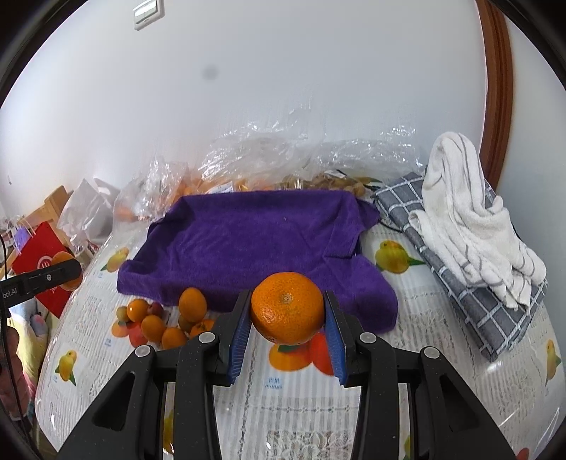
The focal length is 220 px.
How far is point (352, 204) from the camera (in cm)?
32.1
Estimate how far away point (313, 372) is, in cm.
18.4
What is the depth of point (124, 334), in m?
0.220
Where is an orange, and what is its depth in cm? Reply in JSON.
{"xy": [287, 304], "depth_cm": 9.9}
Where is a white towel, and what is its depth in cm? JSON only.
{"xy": [474, 238], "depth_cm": 19.6}
